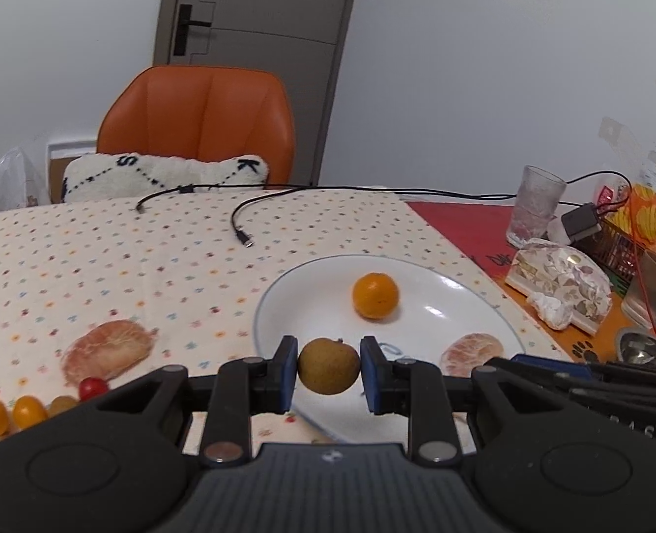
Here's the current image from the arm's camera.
How far away from the viewer does pixel x=420, y=271 sit?
A. 635 mm
B. 334 mm
Answer:
B. 334 mm
Distance of the worktop at x=89, y=264 from camera < 600 mm?
A. No
B. Yes
Answer:
B. Yes
What's the camera's distance to the peeled segment at x=107, y=356?
A. 344 mm
B. 214 mm
Answer:
B. 214 mm
what depth is the white plate at x=296, y=289 at
A. 2744 mm
B. 290 mm
C. 1297 mm
D. 613 mm
Answer:
B. 290 mm
Which one is closer up, pixel x=415, y=159 or the brown kiwi at x=328, y=366?
A. pixel x=415, y=159
B. the brown kiwi at x=328, y=366
Answer:
B. the brown kiwi at x=328, y=366
Who is nearer to the camera, pixel x=153, y=176 or pixel x=470, y=278?
A. pixel x=470, y=278
B. pixel x=153, y=176
Answer:
A. pixel x=470, y=278
